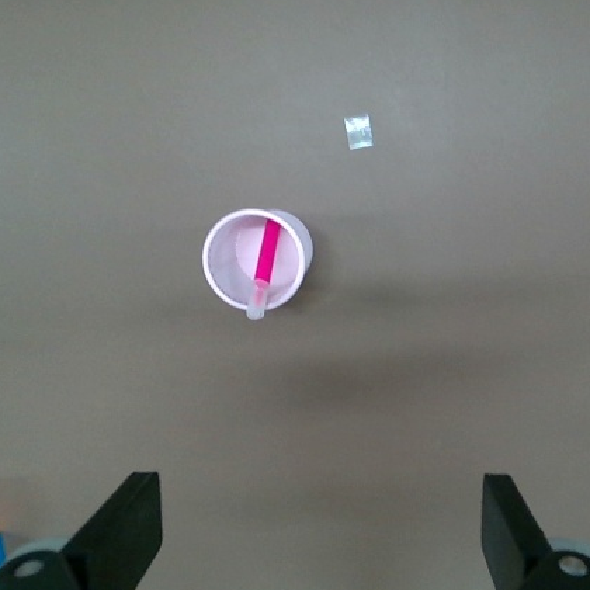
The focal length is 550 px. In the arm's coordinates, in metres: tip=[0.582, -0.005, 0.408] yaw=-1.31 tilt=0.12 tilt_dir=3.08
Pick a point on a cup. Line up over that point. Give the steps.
Cup: pixel (226, 263)
Going straight down, the gripper lands at: (363, 260)
Error right in the image ≈ -0.126 m
Error up in the image ≈ 0.008 m
Image right, in the arm's axes = (cos(yaw), sin(yaw)) = (cos(-1.31), sin(-1.31)) = (0.258, -0.966)
Image up, in the arm's axes = (-sin(yaw), cos(yaw)) = (0.966, 0.258)
Move = error right × image right + error up × image up = -0.126 × (0.258, -0.966) + 0.008 × (0.966, 0.258) = (-0.025, 0.124) m
New position = tip + move = (0.582, -0.005) + (-0.025, 0.124) = (0.557, 0.119) m
Length of the move = √((-0.025)² + 0.124²) = 0.126 m
Lined up to begin with (within 0.02 m)? 0.126 ≥ 0.02, so no
